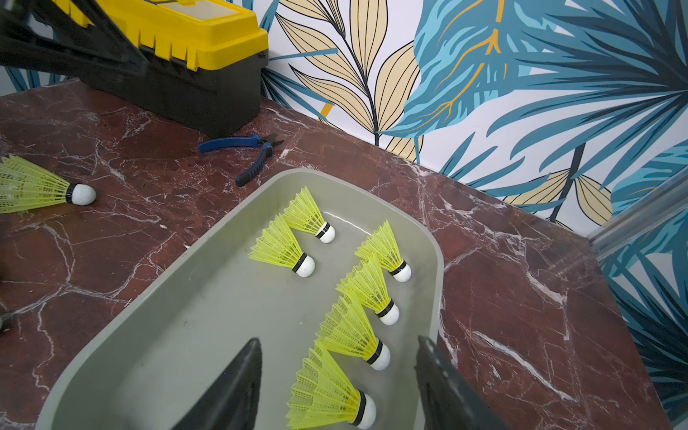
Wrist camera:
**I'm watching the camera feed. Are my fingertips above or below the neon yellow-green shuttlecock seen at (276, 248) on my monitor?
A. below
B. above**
A

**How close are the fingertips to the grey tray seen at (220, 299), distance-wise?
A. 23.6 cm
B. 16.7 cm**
A

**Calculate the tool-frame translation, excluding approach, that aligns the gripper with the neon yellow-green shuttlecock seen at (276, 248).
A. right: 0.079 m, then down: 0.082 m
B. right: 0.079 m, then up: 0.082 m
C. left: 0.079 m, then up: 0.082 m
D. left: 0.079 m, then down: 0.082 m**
D

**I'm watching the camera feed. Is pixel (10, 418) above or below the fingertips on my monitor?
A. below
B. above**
A

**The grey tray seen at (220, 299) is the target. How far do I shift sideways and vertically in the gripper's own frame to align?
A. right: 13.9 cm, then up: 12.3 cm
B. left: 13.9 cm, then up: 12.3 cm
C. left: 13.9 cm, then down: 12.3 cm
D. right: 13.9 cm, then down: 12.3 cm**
C

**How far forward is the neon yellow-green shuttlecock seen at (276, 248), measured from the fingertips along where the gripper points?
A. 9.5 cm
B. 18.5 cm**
B

